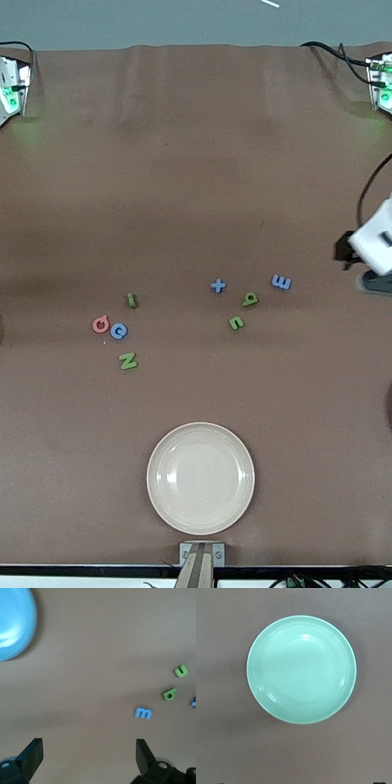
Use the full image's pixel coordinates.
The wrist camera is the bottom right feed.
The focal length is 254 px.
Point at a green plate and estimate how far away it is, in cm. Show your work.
Location: (301, 669)
Opposite edges: (246, 670), (356, 670)
Span in pixels = 356 − 246 = 110 px
True span ≈ 20.1 cm
Distance from the camera = focal length × true span / span in pixels = 254 × 20.1 / 110 = 46.4 cm
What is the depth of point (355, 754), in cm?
52.4
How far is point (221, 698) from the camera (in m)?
0.499
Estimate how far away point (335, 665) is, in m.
0.474
